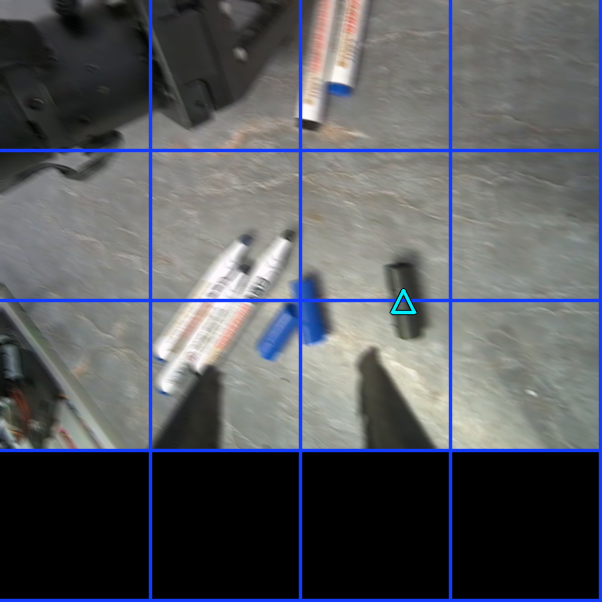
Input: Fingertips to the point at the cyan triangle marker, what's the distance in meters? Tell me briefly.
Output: 0.114 m from the fingertips.
